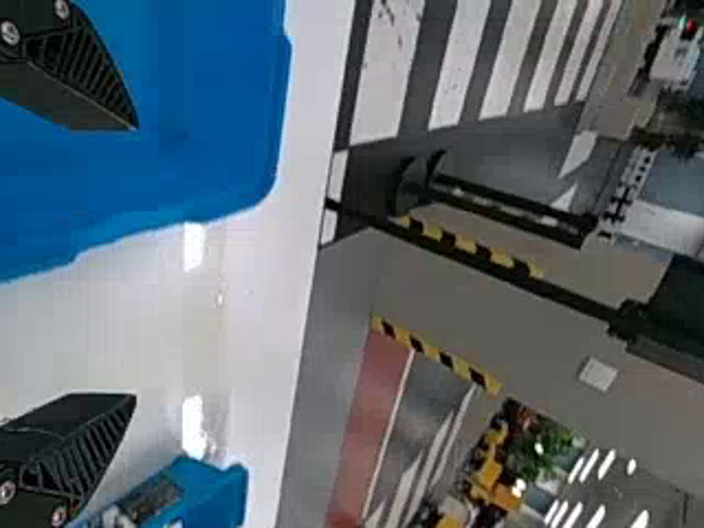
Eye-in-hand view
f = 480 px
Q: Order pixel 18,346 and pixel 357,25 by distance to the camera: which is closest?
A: pixel 18,346
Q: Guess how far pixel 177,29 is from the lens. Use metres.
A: 0.32 meters
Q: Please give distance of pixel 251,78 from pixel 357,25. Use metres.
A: 1.56 meters
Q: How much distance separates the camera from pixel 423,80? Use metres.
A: 2.28 meters
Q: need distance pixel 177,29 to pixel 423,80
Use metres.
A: 2.13 meters
